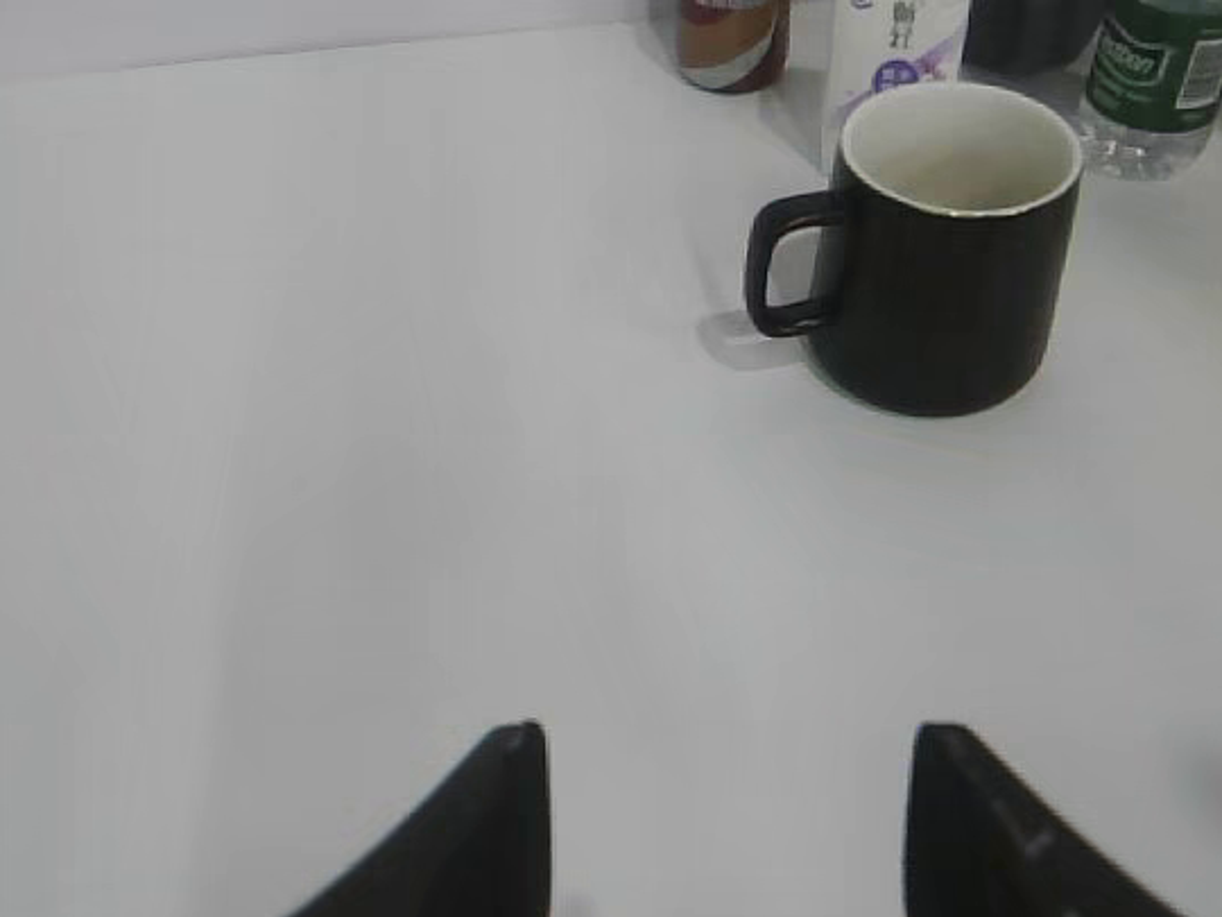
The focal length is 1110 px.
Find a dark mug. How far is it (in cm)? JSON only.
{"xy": [974, 270], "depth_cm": 36.4}
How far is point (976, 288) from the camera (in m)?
0.37
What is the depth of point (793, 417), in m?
0.41
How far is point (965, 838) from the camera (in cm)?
9.6
